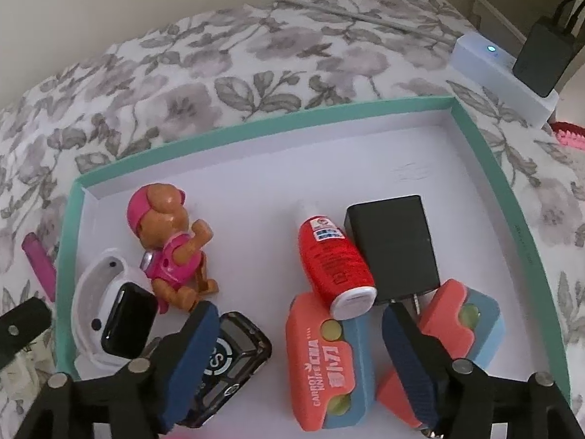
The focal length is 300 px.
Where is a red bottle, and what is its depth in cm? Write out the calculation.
Location: (333, 260)
Edges: (307, 279), (359, 253)
Apparent span = sqrt((359 - 307)^2 + (279 - 253)^2) = 58 px
Actual span ≈ 2.6 cm
Distance = focal length * actual span / apparent span = 300 * 2.6 / 58 = 13.4 cm
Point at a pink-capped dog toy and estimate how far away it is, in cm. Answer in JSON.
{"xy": [167, 233], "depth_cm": 15.6}
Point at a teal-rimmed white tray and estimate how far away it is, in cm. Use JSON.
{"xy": [495, 170], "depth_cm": 16.2}
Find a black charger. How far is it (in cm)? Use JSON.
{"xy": [392, 246], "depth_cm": 14.3}
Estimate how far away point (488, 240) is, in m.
0.17
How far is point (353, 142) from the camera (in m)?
0.20
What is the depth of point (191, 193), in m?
0.20
